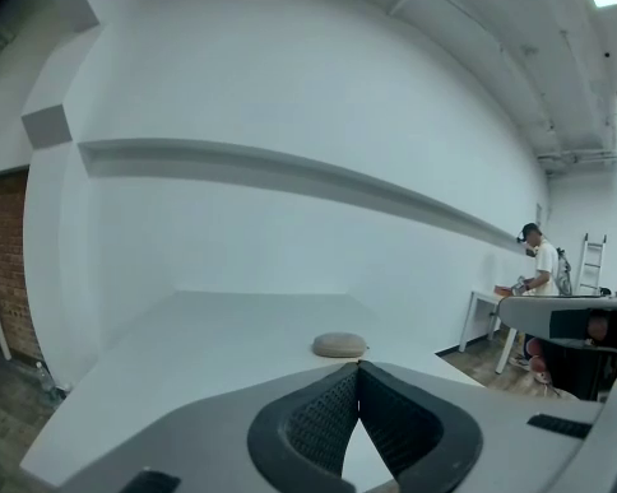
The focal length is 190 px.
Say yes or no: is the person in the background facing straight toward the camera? No.
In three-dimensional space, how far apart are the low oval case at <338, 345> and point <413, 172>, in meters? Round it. ~1.24 metres
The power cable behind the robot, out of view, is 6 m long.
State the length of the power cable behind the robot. 6 m
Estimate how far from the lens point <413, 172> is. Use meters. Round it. ~1.19 metres
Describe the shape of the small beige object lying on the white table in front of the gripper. It is a low, rounded oval.
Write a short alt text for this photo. A black gripper points toward a small oval object on a white table in a white-walled room, with a person standing at another table in the background.
